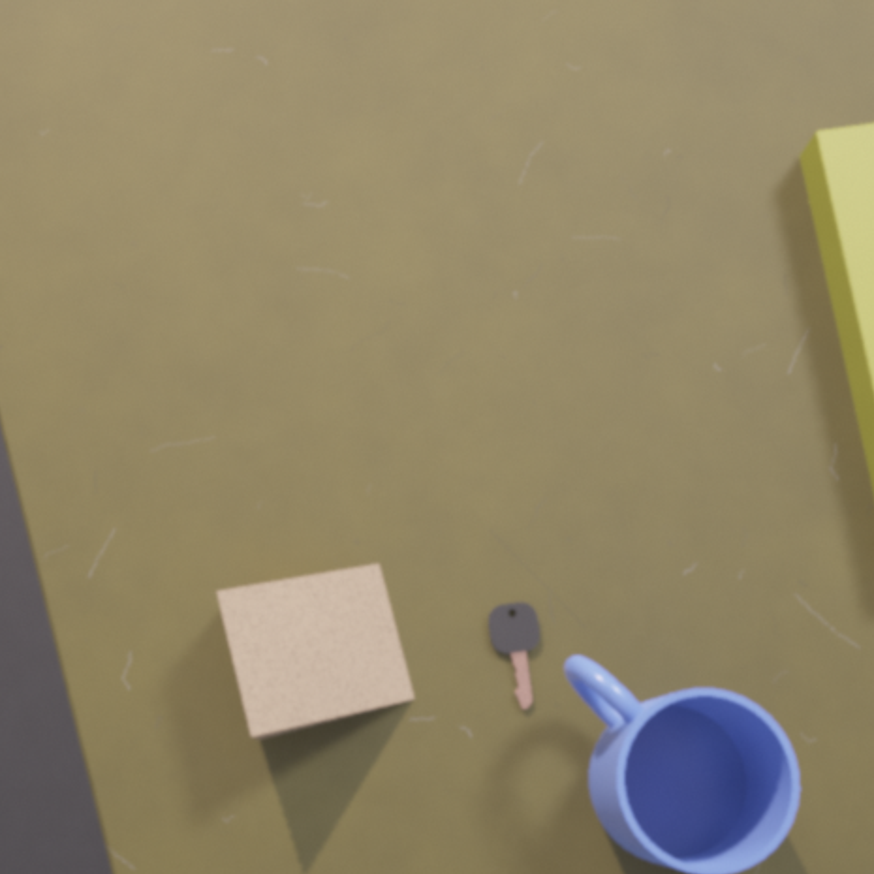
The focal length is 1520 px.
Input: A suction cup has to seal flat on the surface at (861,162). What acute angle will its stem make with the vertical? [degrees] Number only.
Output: 0
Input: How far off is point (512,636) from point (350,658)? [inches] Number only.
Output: 3
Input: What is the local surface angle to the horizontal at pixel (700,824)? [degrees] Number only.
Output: 0
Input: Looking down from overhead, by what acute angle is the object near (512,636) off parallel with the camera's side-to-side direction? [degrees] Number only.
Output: 83
